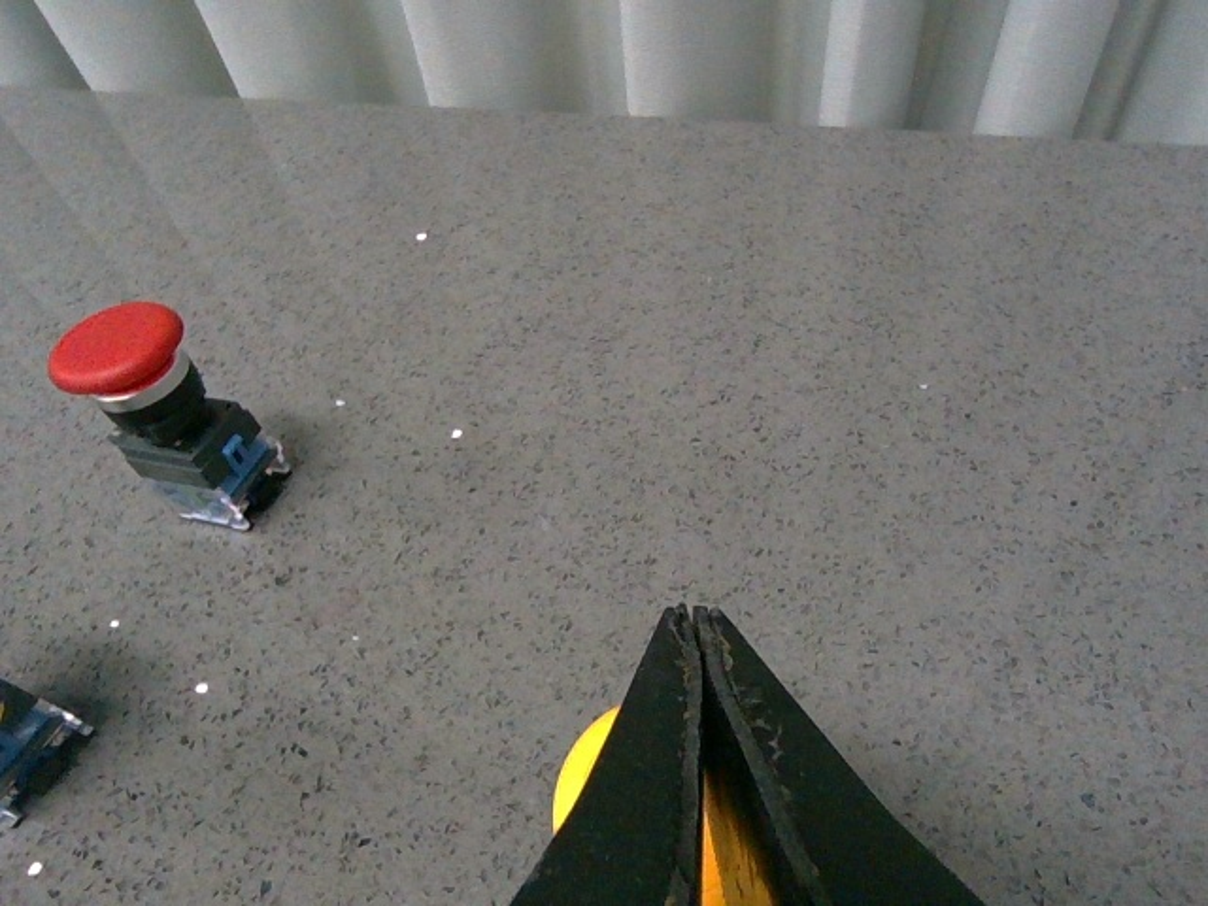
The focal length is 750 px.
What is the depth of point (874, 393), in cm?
27.4
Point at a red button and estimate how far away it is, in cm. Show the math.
Location: (119, 350)
Endpoints: (55, 349), (176, 349)
Size in pixels = 176 - 55 = 121 px
Physical size ≈ 3.4 cm
Distance from the camera = focal length * physical size / size in pixels = 750 * 3.4 / 121 = 21.1 cm
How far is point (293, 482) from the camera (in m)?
0.279
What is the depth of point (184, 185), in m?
0.443
